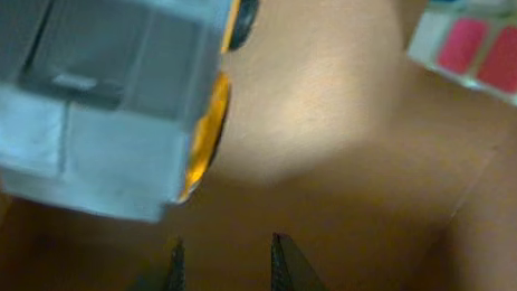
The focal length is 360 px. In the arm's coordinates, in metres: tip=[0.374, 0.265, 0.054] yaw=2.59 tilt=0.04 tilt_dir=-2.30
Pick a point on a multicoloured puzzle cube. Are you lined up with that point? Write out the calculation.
Multicoloured puzzle cube: pixel (495, 39)
Spot straight below the gripper: (217, 151)
Error right in the image ~ 0.072 m
Error up in the image ~ 0.053 m
Image right, in the arm's axes = (cos(yaw), sin(yaw)) = (cos(2.59), sin(2.59)) = (-0.852, 0.524)
Image up, in the arm's axes = (-sin(yaw), cos(yaw)) = (-0.524, -0.852)
Move = error right * image right + error up * image up = 0.072 * (-0.852, 0.524) + 0.053 * (-0.524, -0.852) = (-0.089, -0.007) m
Target = tip + move = (0.374, 0.265) + (-0.089, -0.007) = (0.285, 0.258) m
Length of the move = sqrt((-0.089)**2 + (-0.007)**2) = 0.089 m
Lined up (within 0.02 m)? 0.089 >= 0.02, so no
